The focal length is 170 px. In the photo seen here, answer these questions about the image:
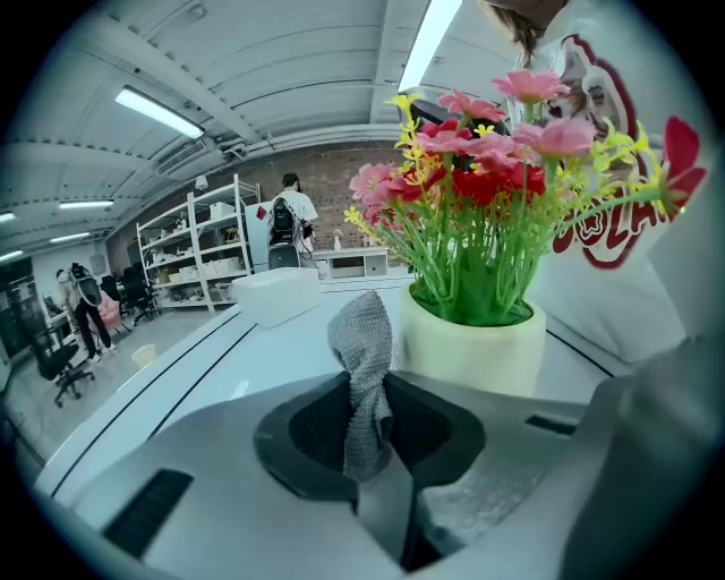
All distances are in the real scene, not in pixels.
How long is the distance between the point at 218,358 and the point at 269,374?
0.090 m

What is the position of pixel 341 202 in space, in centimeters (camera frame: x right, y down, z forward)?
(-39.4, -143.3, 268.2)

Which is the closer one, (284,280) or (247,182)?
(284,280)

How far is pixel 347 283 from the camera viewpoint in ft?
1.559

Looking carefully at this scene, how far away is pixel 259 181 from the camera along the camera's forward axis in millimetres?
2454

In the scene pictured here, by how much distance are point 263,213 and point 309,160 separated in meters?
1.255

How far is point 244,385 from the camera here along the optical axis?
0.447ft

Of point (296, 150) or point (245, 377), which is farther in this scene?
point (296, 150)

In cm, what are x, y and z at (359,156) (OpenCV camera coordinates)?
(-9.1, -219.1, 246.1)

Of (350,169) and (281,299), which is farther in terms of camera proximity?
(350,169)

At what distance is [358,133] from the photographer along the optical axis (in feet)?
6.920

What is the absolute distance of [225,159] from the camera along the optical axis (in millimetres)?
2075

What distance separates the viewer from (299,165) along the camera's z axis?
2439 millimetres

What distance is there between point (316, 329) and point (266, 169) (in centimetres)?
344.3

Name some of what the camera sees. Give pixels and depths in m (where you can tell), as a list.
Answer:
- grey knitted cloth (364,360)
- cream flower pot (475,348)
- box (274,297): 0.239 m

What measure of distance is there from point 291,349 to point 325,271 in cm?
253.9

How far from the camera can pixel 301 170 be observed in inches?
97.15

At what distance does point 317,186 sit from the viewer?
8.440 ft
